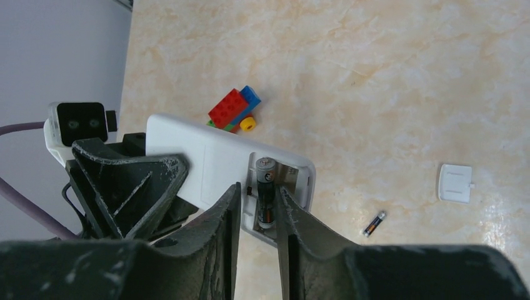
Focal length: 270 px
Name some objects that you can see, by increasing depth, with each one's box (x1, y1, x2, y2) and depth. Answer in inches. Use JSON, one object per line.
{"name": "small black battery", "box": [363, 211, 386, 238], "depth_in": 15.3}
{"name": "red toy brick", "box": [208, 89, 249, 128], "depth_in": 17.2}
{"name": "blue toy brick", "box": [230, 86, 261, 126], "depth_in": 17.7}

